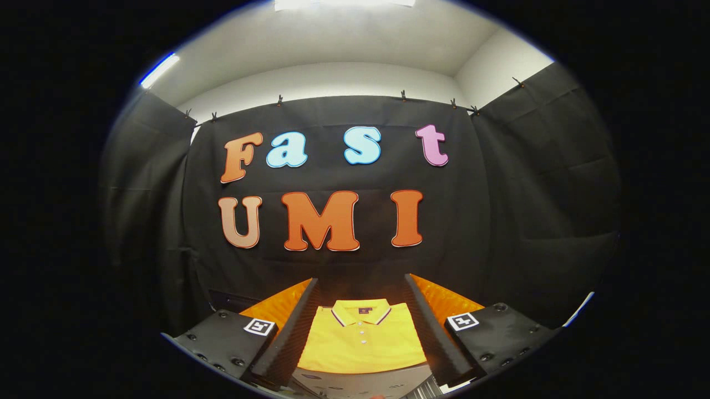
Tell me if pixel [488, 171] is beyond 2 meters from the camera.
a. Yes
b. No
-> b. No
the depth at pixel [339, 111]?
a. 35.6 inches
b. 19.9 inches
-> a. 35.6 inches
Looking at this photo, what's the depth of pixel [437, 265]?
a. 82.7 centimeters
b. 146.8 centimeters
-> a. 82.7 centimeters
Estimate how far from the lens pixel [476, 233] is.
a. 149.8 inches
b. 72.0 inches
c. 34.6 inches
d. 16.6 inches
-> c. 34.6 inches
